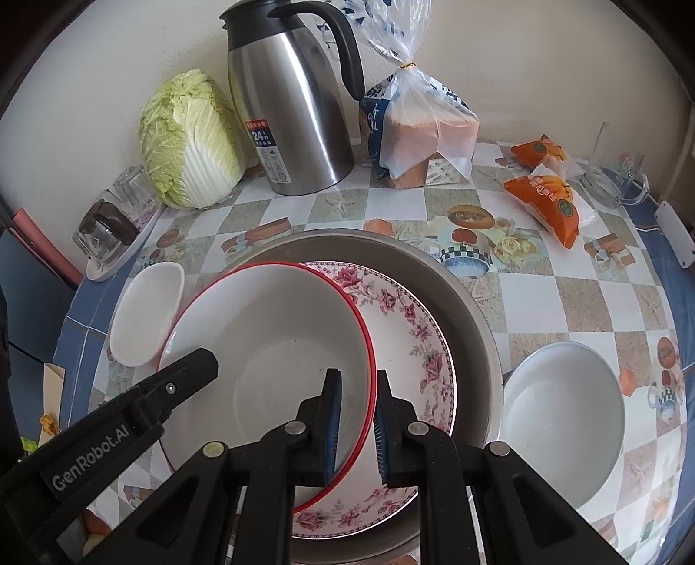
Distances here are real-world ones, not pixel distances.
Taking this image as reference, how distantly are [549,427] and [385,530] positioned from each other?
0.141 metres

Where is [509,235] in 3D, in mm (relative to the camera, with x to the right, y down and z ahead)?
(165, -75, 238)

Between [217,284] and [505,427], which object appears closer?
[217,284]

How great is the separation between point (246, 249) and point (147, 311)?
0.141m

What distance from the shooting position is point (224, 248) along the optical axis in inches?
11.68

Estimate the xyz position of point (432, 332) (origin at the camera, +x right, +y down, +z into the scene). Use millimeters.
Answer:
(46, 15, 148)

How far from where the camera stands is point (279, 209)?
31.4cm

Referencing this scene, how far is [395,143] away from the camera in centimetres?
22.3

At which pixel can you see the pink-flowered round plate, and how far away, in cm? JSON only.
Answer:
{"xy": [416, 330], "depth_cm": 15.9}

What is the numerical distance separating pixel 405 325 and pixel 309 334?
0.203ft

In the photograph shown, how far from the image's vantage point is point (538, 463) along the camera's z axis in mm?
138

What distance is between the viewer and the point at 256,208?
326 millimetres

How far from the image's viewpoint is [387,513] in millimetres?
103

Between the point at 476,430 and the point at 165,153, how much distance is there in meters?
0.404

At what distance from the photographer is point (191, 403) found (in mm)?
121

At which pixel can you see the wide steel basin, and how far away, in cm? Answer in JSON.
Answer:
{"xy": [473, 313], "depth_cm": 14.5}

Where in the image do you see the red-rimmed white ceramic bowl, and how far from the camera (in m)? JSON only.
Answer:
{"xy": [278, 347], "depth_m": 0.151}

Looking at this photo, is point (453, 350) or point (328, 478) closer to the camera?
point (328, 478)

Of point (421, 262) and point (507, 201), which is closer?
point (421, 262)

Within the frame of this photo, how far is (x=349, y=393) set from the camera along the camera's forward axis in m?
0.134
